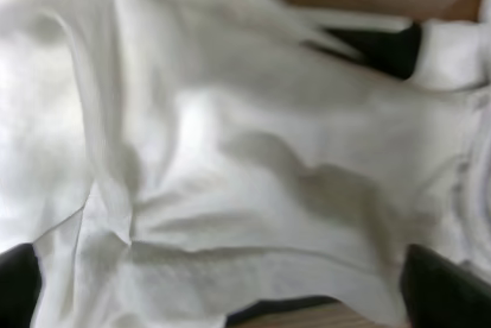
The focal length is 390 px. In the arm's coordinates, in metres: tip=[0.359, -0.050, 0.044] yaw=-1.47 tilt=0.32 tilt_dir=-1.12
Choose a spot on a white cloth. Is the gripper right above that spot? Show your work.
White cloth: pixel (218, 171)
Going straight down, the gripper lands at: (180, 178)
Gap right in the picture: about 0.013 m
Gap up in the picture: about 0.002 m
Picture right, in the arm's axes = (cos(yaw), sin(yaw)) = (cos(-1.47), sin(-1.47)) = (0.101, -0.995)
Picture up, in the arm's axes = (-sin(yaw), cos(yaw)) = (0.995, 0.101)
Move = gap right * picture right + gap up * picture up = 0.013 * (0.101, -0.995) + 0.002 * (0.995, 0.101) = (0.003, -0.013) m
New position = tip + move = (0.359, -0.050) + (0.003, -0.013) = (0.362, -0.063) m
Distance to move = sqrt(0.003^2 + (-0.013)^2) = 0.013 m
Lined up (within 0.02 m)? 0.013 < 0.02, so yes
